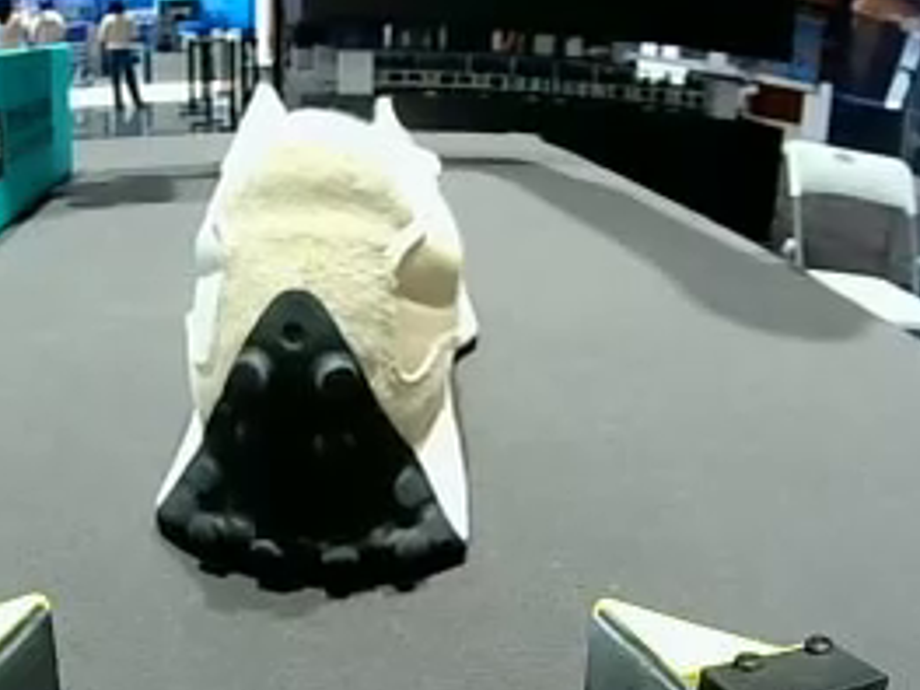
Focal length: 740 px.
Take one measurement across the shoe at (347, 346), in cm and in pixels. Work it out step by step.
Actual size ≈ 7.5 cm
Edge pixels: (187, 327), (457, 360)
Size in the image = √((457 − 187)² + (360 − 327)²) = 272 px
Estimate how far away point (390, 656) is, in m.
0.174
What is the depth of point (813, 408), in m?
0.291
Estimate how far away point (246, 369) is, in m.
0.171
